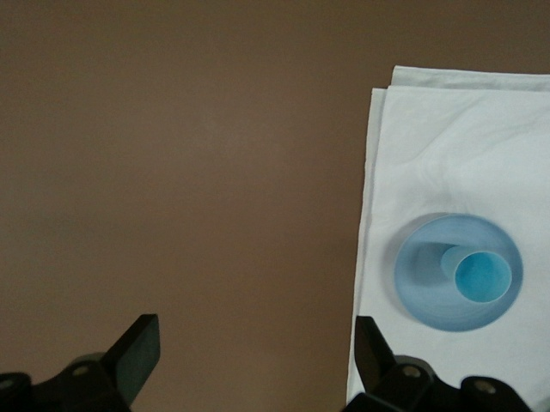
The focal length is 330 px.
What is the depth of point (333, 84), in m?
0.539
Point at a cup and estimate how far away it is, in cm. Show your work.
Position in the image: (479, 274)
Edges: (470, 300), (480, 249)
Size in pixels = √((480 − 470)² + (300 − 249)²) = 52 px
True size ≈ 7.7 cm
Distance = focal length × true size / size in pixels = 330 × 7.7 / 52 = 48.9 cm
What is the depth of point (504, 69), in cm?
50.4
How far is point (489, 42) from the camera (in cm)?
50.1
